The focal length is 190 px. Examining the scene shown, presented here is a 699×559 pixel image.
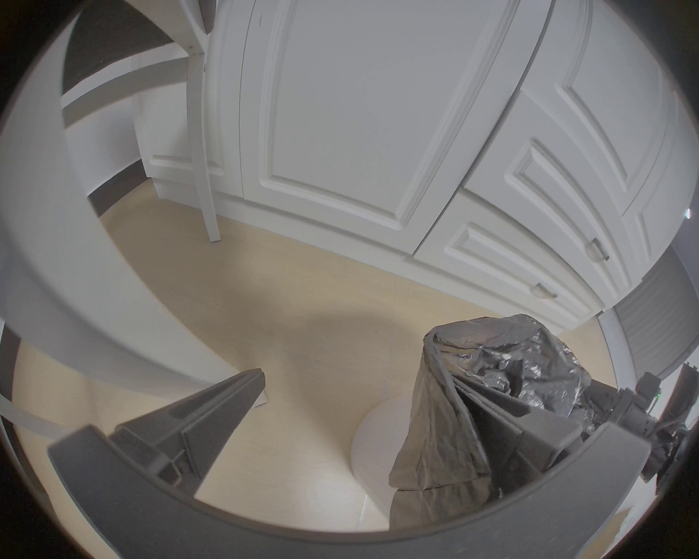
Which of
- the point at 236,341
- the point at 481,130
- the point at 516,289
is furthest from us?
the point at 516,289

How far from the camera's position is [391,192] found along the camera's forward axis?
1.007 ft

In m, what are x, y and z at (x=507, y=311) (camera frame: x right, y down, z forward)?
(0.496, 0.100, 0.474)

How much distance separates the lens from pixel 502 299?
1.445ft

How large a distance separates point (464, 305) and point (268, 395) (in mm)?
514

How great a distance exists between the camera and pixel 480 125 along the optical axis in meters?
0.186

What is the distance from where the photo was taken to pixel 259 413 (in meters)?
0.230

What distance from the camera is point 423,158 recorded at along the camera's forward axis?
0.818 feet

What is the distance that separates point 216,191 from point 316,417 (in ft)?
1.690

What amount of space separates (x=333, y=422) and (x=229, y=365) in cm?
18.9

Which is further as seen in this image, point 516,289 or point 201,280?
point 516,289

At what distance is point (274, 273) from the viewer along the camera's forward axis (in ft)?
1.260

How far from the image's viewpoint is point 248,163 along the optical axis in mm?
308

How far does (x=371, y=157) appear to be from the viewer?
26.8cm

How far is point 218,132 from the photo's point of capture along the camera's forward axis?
0.261 meters

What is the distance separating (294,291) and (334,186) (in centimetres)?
21.6

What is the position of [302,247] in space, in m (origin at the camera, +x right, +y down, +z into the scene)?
(-0.111, -0.078, 0.446)

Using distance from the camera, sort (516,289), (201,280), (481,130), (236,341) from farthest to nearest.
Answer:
1. (516,289)
2. (201,280)
3. (236,341)
4. (481,130)

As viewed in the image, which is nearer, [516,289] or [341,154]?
[341,154]

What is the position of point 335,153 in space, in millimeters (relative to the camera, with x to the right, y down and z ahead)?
(-20, -206, 275)

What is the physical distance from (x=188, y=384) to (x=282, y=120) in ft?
1.470

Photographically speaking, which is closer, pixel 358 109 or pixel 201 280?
pixel 358 109

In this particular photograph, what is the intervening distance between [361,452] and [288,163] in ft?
1.613
